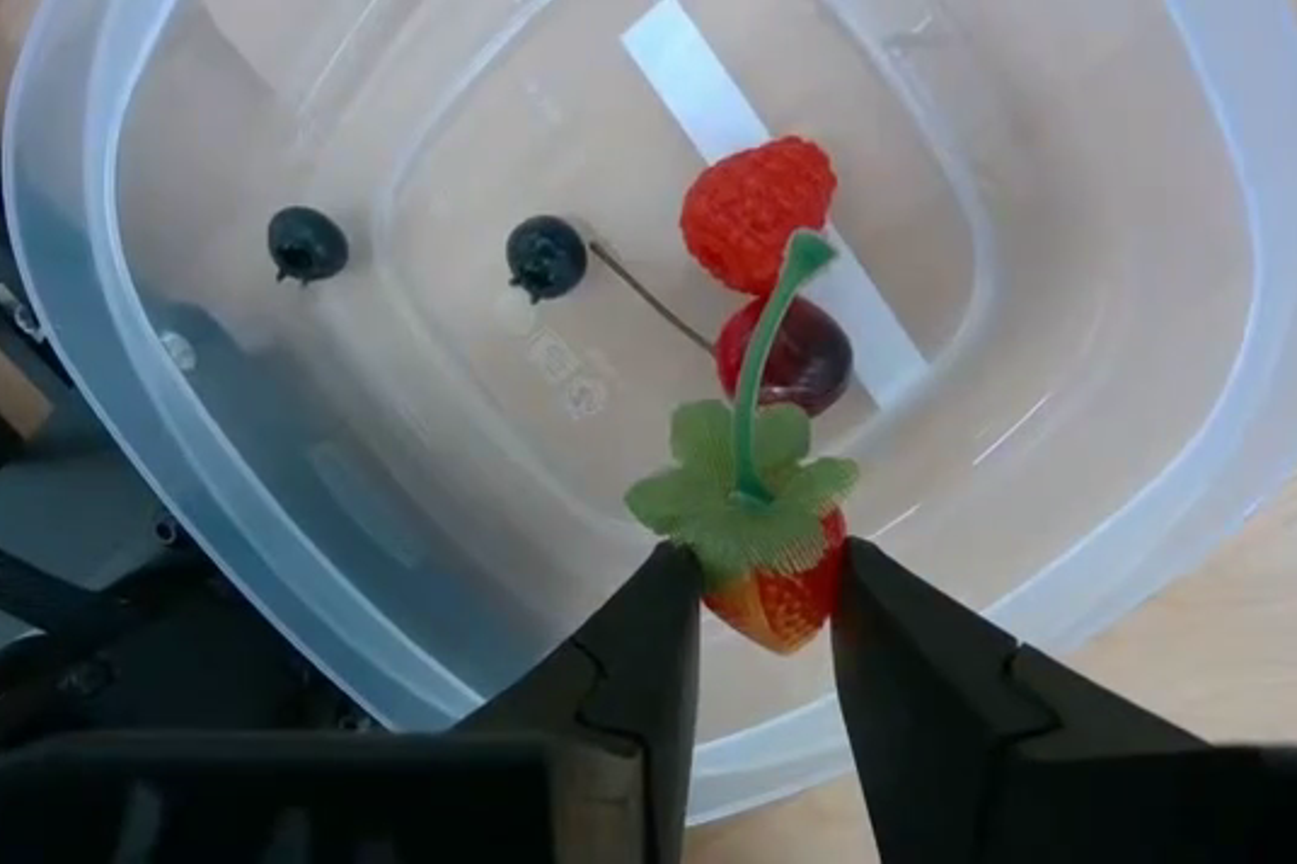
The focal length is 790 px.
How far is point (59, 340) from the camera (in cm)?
12.5
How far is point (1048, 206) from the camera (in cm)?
14.9
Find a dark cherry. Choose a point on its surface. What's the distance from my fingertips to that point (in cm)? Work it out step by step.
Where the fingertips would meet: pixel (742, 574), depth ≈ 11.0 cm
Dark cherry: pixel (548, 248), depth ≈ 14.8 cm
Forward = object depth - fingertip depth = 14.8 - 11.0 = 3.8 cm
Right of the fingertips ≈ -3.3 cm
Down from the fingertips ≈ -5.5 cm
Total distance = √(forward² + right² + down²) = √(3.8² + (-3.3)² + (-5.5)²) = 7.5 cm
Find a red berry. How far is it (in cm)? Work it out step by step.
Pixel: (763, 194)
Edges: (708, 267), (810, 141)
Apparent size = √((810 - 708)² + (267 - 141)²) = 162 px
Actual size ≈ 2.8 cm
Depth = focal length × actual size / apparent size = 790 × 2.8 / 162 = 13.7 cm
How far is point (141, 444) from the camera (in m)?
0.136
